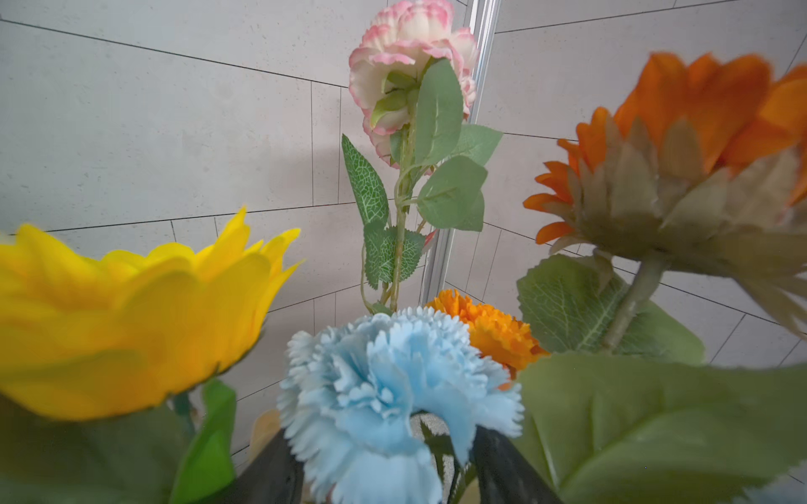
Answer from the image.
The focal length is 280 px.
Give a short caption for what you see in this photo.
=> Colorful artificial-looking flowers by a tiled wall
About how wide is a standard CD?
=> A standard CD is about 12 centimeters across.
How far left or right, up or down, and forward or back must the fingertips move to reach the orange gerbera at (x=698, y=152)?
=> right 8.0 centimeters, up 7.8 centimeters and forward 1.6 centimeters
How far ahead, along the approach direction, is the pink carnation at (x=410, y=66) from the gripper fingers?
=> around 10.6 centimeters
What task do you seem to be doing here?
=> You seem to be handling or arranging flowers, with the gripper close to one of the blooms.
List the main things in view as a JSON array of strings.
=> ["yellow flower", "light blue flower", "pink and white flower", "large orange flower", "smaller orange flower", "green leaves", "gray tiled wall", "metal corner trim", "dark gripper fingers"]
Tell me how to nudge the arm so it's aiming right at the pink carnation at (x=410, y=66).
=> right 0.8 centimeters and up 10.6 centimeters
